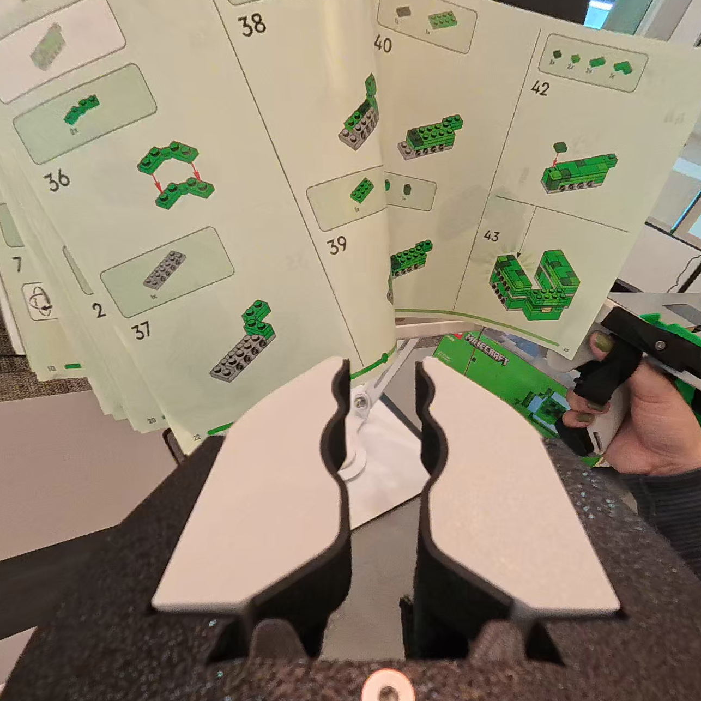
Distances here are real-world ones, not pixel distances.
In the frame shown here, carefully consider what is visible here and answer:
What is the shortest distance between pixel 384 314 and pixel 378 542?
0.732ft

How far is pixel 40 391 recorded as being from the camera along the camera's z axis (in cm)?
124.4

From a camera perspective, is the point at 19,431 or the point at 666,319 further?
the point at 666,319

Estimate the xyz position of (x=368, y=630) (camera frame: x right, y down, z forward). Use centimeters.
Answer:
(1.4, 19.7, 28.6)

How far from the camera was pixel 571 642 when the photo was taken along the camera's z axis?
0.173ft

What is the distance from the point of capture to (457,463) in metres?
0.08

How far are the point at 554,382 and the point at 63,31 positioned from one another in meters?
0.54

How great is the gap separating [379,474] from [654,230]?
14.737 feet

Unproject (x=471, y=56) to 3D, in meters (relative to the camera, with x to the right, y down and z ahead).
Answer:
(0.069, -0.159, 0.256)

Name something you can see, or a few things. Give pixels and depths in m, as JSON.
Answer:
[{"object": "open instruction booklet", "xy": [211, 142], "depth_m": 0.188}, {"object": "green set box", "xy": [500, 374], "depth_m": 0.584}, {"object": "white stand", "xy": [369, 459], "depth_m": 0.423}]

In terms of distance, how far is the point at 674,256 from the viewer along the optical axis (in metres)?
3.72

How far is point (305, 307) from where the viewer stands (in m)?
0.20

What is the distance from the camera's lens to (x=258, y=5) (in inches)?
7.28

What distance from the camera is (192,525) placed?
0.243ft

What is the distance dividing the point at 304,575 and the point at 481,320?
0.28 meters

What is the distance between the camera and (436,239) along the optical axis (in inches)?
11.62
